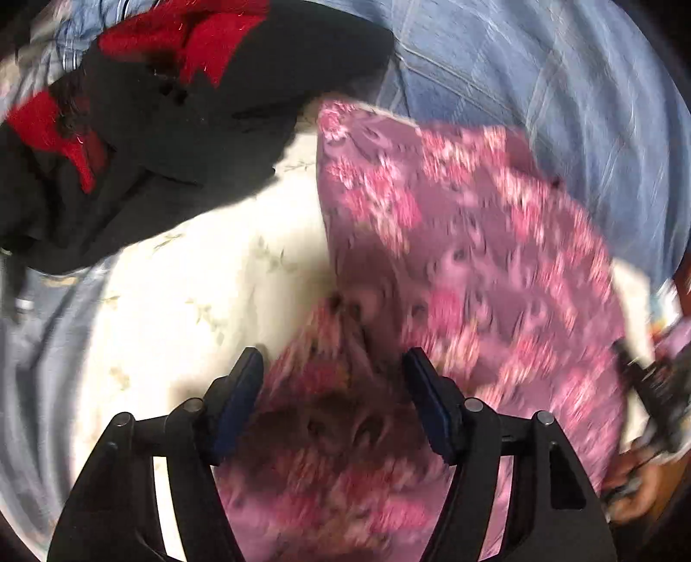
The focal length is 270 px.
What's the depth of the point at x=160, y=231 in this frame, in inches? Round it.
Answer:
6 in.
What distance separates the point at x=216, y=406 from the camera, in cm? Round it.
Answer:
7 cm.
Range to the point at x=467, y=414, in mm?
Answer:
70 mm.
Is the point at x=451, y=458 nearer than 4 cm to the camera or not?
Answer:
No.
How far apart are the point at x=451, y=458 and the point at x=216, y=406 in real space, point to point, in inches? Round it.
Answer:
3 in.
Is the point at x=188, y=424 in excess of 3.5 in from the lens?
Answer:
No.
